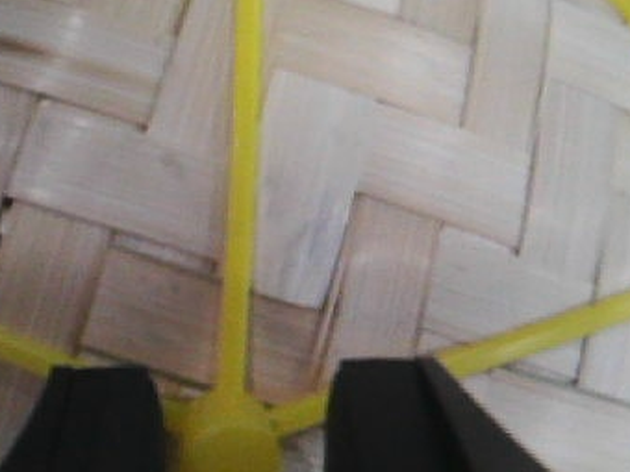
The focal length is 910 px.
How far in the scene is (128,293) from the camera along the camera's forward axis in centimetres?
13.5

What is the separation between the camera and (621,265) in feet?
0.512

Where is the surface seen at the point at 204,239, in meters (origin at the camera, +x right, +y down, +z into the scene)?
(-0.017, 0.001, 0.137)

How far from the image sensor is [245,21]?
0.144 metres

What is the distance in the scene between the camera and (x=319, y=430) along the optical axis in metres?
0.139

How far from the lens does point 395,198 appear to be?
0.144 meters

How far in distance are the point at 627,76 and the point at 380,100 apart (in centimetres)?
4.5

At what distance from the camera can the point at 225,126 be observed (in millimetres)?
140

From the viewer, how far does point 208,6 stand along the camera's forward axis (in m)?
0.143

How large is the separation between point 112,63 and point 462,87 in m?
0.056

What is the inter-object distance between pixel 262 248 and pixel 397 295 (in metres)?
0.022

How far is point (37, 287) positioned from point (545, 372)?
80 millimetres

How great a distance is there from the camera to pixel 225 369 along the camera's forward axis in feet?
0.442

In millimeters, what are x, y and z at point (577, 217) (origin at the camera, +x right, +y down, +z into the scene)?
(42, -3, 153)

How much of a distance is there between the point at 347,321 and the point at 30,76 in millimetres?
62

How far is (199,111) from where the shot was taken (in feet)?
0.459

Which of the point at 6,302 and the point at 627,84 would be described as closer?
the point at 6,302

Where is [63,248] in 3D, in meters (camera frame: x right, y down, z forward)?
(-0.038, 0.002, 0.135)
